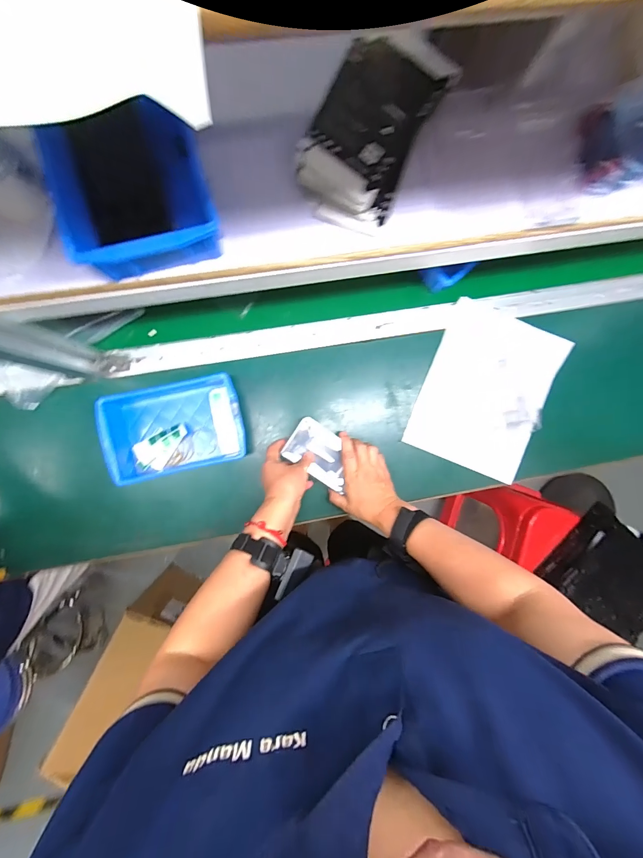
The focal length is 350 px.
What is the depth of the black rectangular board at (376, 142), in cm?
36.2
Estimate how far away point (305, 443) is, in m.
0.561
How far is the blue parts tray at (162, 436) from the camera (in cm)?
56.1
